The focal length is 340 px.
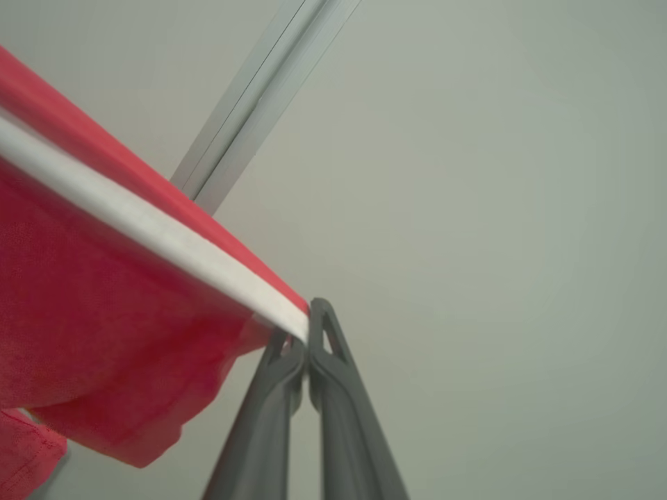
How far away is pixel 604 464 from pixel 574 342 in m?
0.193

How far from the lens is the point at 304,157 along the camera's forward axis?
1.369 ft

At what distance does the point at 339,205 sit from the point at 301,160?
7.0 centimetres

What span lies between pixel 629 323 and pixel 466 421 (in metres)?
0.240

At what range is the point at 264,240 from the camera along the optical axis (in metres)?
0.423

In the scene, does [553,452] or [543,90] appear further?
[553,452]

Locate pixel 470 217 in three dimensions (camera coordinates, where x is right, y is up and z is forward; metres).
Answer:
(0.163, 0.039, 0.434)

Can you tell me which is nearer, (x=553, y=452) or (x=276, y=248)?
(x=276, y=248)

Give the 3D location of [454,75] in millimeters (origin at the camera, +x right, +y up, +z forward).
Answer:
(135, 196, 415)

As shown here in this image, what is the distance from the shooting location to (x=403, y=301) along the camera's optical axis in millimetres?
440

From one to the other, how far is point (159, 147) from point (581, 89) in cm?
49.3

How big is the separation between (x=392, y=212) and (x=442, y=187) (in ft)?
0.215

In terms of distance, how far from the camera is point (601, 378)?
0.463 m

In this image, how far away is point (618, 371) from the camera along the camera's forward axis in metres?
0.463

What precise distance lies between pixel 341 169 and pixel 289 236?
0.102 meters

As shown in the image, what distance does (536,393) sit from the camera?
1.513 ft

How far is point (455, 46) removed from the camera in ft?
1.352

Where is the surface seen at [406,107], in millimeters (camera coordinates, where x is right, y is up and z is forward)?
(83, 163, 417)

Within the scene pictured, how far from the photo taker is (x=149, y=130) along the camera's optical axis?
0.405 metres

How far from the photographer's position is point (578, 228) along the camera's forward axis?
1.444 ft
